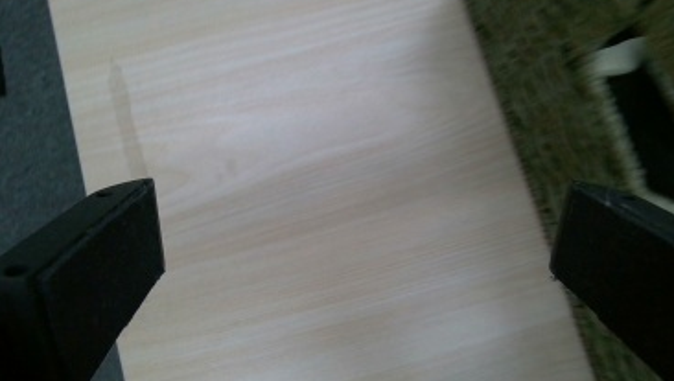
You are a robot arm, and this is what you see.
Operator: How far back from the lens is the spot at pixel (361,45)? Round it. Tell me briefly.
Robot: 23 centimetres.
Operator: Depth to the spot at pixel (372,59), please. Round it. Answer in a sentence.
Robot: The spot at pixel (372,59) sits about 23 centimetres away.
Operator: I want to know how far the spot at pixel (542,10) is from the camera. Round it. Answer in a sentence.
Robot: I'd estimate 17 centimetres.
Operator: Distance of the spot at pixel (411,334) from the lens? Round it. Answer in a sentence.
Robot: It's roughly 21 centimetres from the lens.
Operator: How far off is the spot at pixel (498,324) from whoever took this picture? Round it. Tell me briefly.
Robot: Roughly 21 centimetres from the viewpoint.
